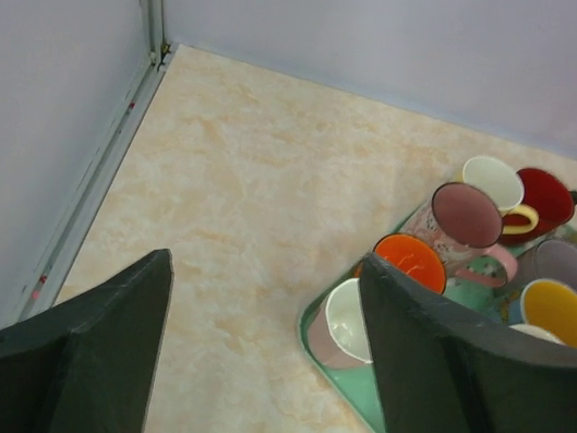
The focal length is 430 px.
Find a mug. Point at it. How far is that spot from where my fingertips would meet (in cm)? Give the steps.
Where the fingertips would meet: at (262, 263), depth ≈ 14.9 cm
Mug: at (458, 224), depth ≈ 48.0 cm
Forward = object depth - fingertip depth = 48.0 - 14.9 = 33.1 cm
Right of the fingertips ≈ 22.4 cm
Down from the fingertips ≈ -0.2 cm
Straight-line distance = √(forward² + right² + down²) = √(33.1² + 22.4² + (-0.2)²) = 40.0 cm
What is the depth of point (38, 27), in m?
0.42
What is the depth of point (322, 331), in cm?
42.2
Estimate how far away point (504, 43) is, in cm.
60.3
